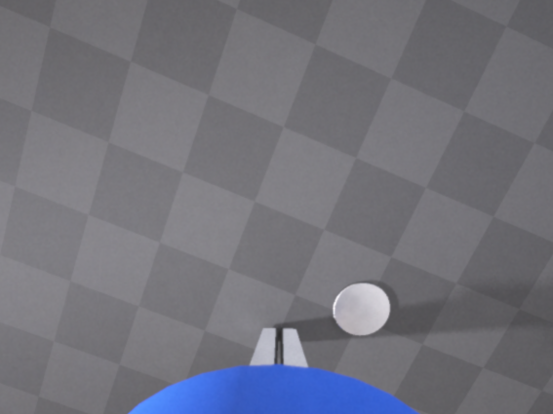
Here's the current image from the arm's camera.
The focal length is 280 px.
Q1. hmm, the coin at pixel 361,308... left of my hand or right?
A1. right

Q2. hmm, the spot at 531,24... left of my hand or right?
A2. right

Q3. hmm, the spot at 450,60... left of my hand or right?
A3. right

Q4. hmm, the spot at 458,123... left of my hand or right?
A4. right

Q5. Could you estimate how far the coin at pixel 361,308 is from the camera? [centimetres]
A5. approx. 11.2 centimetres

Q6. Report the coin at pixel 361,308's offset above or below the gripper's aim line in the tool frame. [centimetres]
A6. 1.3 centimetres up

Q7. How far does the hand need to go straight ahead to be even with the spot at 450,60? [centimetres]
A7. approx. 0.6 centimetres

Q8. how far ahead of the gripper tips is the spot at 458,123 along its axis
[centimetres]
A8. approx. 0.5 centimetres

